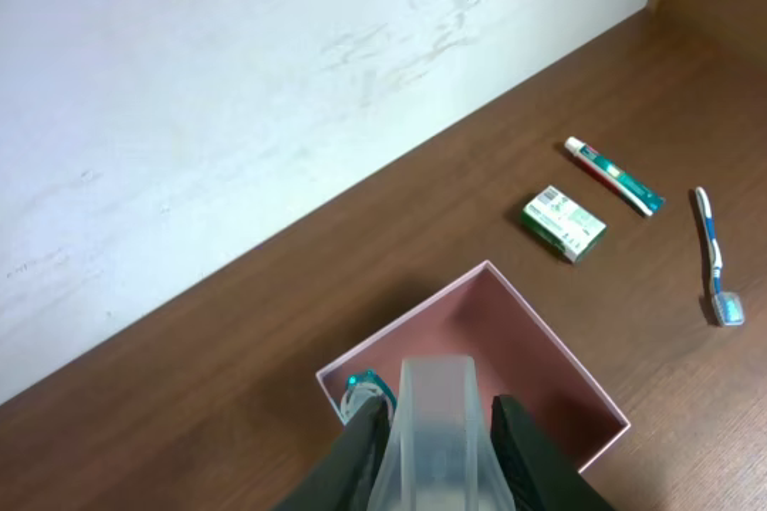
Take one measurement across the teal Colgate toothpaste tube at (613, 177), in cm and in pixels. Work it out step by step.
Real size ≈ 14.6 cm
Opposite edges: (566, 144), (658, 209)
Size in the image = √((658 − 566)² + (209 − 144)²) = 113 px
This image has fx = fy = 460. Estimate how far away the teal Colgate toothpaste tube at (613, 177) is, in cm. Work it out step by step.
Distance from the camera = focal length × real size ÷ size in the image = 460 × 14.6 ÷ 113 = 59.4 cm
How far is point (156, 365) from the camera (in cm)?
49.8
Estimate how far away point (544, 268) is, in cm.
55.0
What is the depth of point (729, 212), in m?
0.58
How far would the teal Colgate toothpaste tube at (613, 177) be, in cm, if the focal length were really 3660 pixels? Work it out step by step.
Distance from the camera = focal length × real size ÷ size in the image = 3660 × 14.6 ÷ 113 = 472.9 cm
